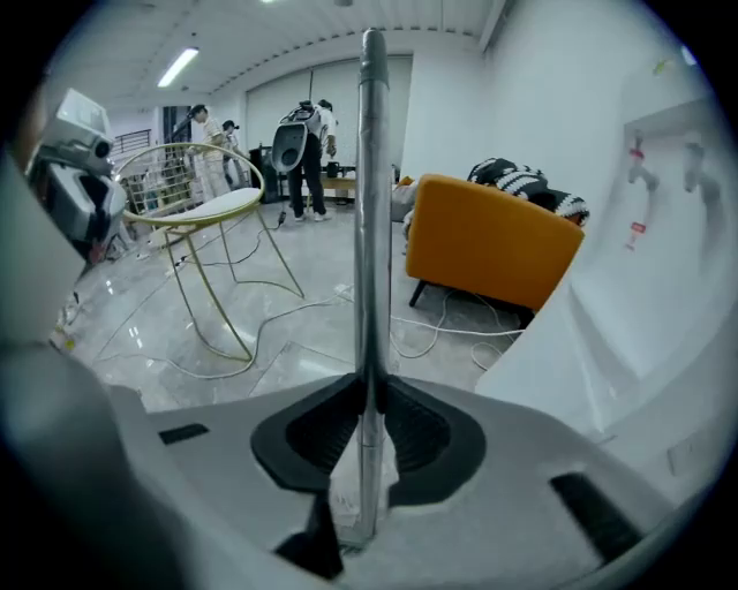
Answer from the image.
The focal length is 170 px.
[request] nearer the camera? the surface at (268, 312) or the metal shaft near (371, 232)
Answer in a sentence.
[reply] Looking at the surface at (268, 312) and the metal shaft near (371, 232), the camera sits closer to the metal shaft near (371, 232).
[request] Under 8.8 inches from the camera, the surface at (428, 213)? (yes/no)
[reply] no
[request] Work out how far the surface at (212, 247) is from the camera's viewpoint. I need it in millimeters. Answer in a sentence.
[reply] The surface at (212, 247) lies at roughly 1232 millimeters from the camera.
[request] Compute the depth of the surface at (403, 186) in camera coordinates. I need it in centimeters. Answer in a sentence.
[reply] Measured from the camera, the surface at (403, 186) is 180.4 centimeters away.
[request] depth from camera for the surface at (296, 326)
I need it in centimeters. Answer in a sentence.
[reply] The distance between the lens and the surface at (296, 326) is 65.7 centimeters.
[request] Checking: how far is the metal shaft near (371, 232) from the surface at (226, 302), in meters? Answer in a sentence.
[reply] In the real scene, the metal shaft near (371, 232) and the surface at (226, 302) are separated by 0.961 meters, point to point.
